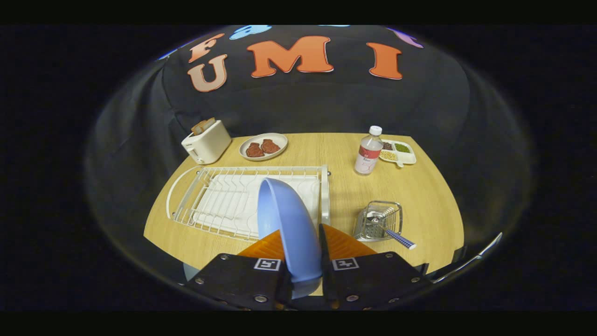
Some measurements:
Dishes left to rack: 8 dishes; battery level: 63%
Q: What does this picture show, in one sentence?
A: My gripper is holding a blue dish above a wooden table with kitchen items on it, in front of a dark curtain with colourful letters.
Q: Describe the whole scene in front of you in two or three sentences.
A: A light wooden table stands against a black backdrop decorated with large colourful letters. On it are a toaster, a plate of brown food, a white rack, a bottle, a divided dish and a small wire basket. My gripper is in the foreground, holding something blue and rounded.
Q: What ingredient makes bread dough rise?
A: Yeast
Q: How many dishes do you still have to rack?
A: 8 dishes
Q: Let me know the depth of the white toaster near <206, 140>. Reply in plain English.
A: That's 47.7cm.
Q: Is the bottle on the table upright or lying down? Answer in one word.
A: Upright
